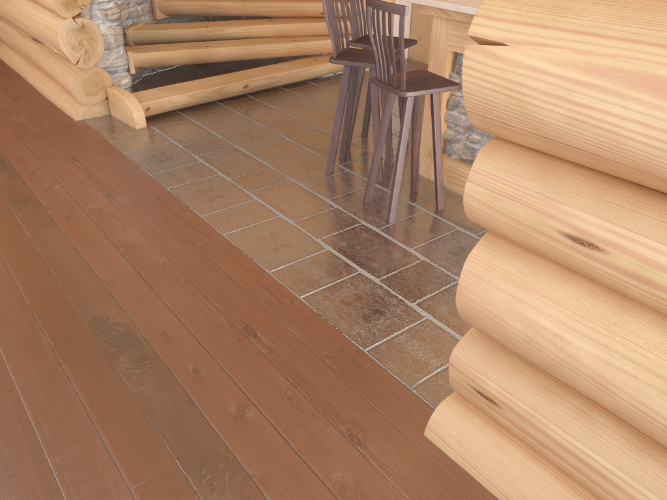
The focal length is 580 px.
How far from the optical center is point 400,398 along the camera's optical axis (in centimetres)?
244

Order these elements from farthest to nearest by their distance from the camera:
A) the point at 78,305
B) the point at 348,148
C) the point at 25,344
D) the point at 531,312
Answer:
the point at 348,148 > the point at 78,305 > the point at 25,344 > the point at 531,312

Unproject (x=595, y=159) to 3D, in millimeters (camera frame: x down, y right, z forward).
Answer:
(-233, 673, 1484)

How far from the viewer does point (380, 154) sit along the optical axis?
149 inches

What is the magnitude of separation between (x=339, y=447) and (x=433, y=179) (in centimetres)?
255

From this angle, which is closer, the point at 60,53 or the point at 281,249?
the point at 281,249

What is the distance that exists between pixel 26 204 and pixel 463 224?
2921 mm

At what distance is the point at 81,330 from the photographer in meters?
2.79

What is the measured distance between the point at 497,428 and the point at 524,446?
110 millimetres

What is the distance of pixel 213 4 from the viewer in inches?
254

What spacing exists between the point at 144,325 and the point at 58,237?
1123 millimetres

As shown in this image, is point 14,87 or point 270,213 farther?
point 14,87

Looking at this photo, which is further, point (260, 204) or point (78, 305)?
point (260, 204)

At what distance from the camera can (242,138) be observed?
498cm

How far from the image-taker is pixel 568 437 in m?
1.81

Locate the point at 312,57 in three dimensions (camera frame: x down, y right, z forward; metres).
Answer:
(-2.22, -0.24, 6.66)

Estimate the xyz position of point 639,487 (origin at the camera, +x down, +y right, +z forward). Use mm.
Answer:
(685, 880, 1662)

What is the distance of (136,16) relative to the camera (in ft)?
20.6

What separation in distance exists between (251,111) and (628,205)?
4.59m

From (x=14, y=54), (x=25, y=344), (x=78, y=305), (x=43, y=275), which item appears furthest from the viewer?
(x=14, y=54)

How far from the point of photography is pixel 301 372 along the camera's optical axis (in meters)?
2.57

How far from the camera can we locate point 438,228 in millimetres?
3701

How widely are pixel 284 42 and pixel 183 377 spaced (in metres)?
4.72
